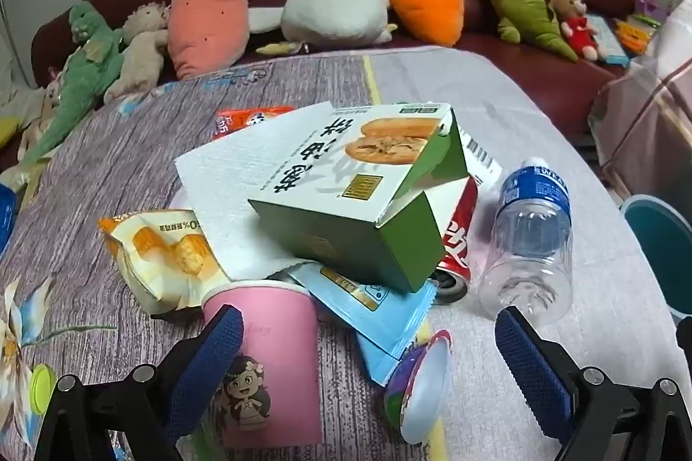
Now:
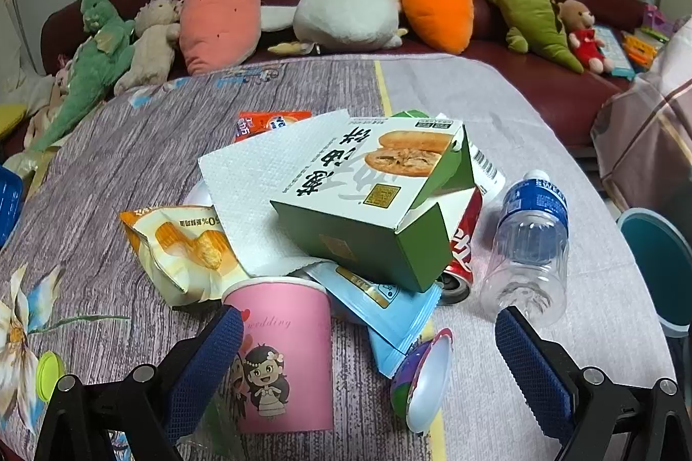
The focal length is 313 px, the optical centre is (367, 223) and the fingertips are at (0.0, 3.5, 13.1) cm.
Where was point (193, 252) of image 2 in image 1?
[171, 258]
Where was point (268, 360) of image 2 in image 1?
[247, 370]
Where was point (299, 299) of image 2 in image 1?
[281, 303]
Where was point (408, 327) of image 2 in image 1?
[401, 330]
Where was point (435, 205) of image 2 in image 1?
[421, 194]
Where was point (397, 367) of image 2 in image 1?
[390, 373]
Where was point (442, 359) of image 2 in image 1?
[440, 363]
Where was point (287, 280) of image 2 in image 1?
[266, 284]
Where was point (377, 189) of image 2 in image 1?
[358, 180]
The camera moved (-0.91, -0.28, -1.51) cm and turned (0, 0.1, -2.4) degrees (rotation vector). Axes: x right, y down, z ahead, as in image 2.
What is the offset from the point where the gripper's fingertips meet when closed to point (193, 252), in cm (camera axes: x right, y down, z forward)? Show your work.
Match in image 1: (171, 258)
Lens distortion: too large to triangulate
Depth by eye ≈ 18.2 cm
Right of the camera ≈ -11.4 cm
Down from the camera ≈ 1.9 cm
From the fingertips = (right, down, depth) - fingertips = (-11.4, 1.9, 18.2) - (0.0, 3.5, 13.1) = (-11.4, -1.6, 5.1) cm
Between the fingers? no
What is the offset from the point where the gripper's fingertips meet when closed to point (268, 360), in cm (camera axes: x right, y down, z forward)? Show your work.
Match in image 1: (247, 370)
Lens distortion: too large to triangulate
Depth by eye ≈ 14.4 cm
Right of the camera ≈ -5.1 cm
Down from the camera ≈ 7.0 cm
From the fingertips = (right, down, depth) - fingertips = (-5.1, 7.0, 14.4) - (0.0, 3.5, 13.1) = (-5.1, 3.5, 1.3) cm
Between the fingers? no
